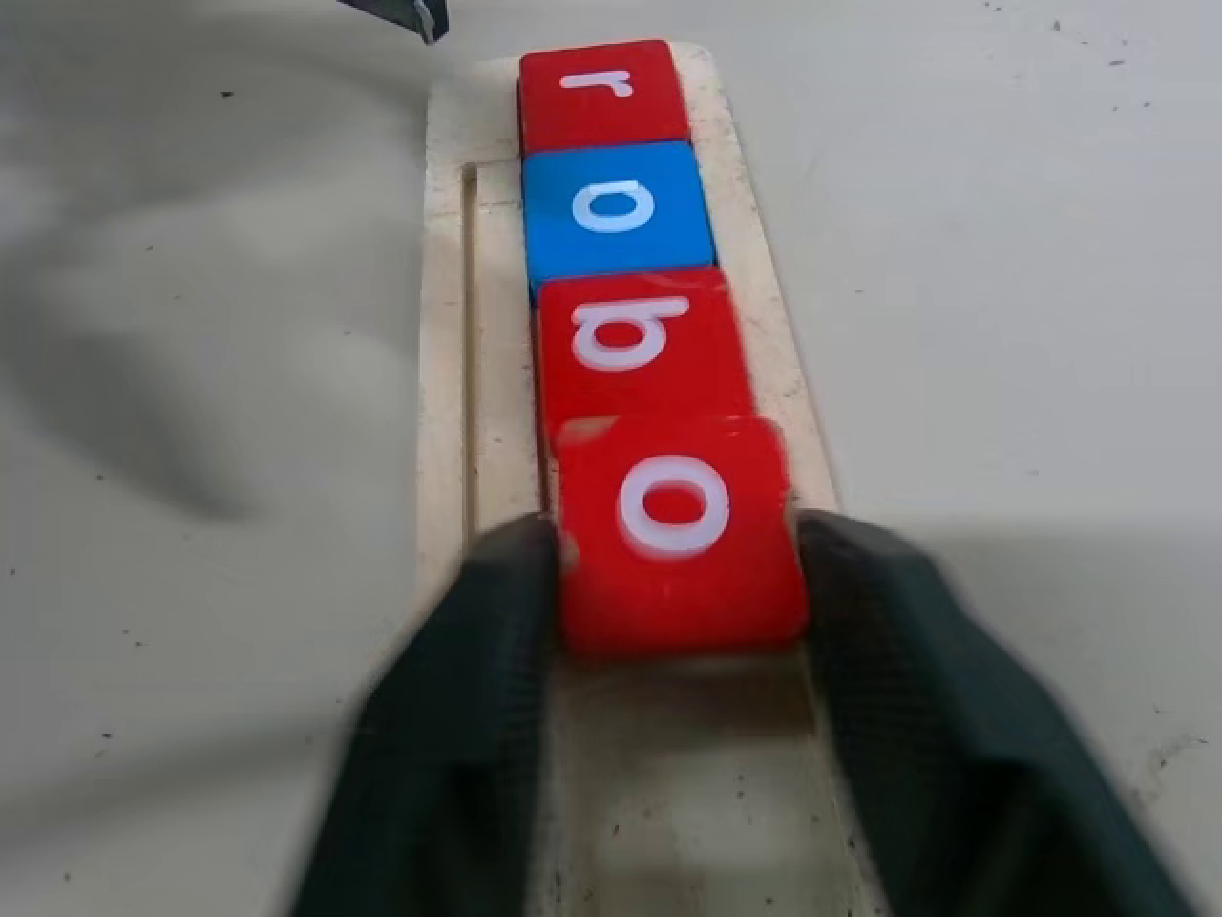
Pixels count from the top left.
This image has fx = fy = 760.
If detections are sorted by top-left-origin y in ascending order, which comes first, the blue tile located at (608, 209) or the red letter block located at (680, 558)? the blue tile
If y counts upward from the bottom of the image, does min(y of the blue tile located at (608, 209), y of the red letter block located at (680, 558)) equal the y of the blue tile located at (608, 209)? no
